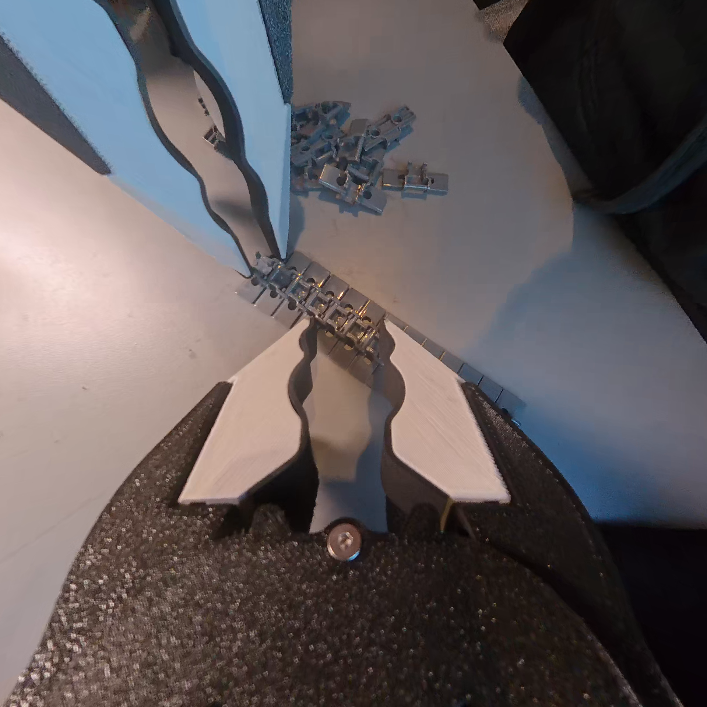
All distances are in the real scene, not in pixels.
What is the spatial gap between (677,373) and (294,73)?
0.930 feet

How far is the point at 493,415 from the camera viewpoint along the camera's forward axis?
0.275 feet

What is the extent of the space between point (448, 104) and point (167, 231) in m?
0.18

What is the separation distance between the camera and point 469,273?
6.56 inches

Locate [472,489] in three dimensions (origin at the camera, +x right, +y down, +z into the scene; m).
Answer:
(0.026, 0.030, 0.065)

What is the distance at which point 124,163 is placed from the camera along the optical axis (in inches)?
3.69

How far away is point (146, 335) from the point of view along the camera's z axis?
0.502 ft

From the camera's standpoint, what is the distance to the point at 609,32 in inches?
6.29

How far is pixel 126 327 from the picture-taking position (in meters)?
0.15

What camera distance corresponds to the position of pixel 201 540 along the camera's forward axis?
5.5 cm

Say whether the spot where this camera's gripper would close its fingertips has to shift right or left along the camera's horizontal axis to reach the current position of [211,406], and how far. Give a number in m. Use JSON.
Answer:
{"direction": "left", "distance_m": 0.041}

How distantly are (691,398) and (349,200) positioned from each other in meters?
0.21

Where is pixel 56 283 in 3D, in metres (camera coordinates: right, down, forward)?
(-0.155, -0.036, 0.155)

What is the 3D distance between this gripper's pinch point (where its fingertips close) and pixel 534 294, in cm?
10.4

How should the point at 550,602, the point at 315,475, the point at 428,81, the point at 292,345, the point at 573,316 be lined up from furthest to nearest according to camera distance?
1. the point at 428,81
2. the point at 573,316
3. the point at 315,475
4. the point at 292,345
5. the point at 550,602

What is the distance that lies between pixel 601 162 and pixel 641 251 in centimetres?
5.7

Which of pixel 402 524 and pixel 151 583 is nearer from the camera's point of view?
pixel 151 583

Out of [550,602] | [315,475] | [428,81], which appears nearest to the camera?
[550,602]

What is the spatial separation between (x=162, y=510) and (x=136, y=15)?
0.28 meters

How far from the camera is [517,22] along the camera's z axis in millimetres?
192

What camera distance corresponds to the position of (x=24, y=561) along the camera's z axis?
13.3cm

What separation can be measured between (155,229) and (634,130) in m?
0.26

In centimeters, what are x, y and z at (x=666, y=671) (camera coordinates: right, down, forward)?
(12.5, 12.7, 11.8)

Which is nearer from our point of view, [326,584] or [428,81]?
[326,584]

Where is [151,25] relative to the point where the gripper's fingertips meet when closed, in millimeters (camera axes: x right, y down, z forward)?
(-124, -188, 30)

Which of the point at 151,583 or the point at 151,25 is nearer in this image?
the point at 151,583

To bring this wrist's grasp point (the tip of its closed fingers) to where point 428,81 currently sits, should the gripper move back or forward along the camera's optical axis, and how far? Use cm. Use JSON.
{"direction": "forward", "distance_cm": 3.3}
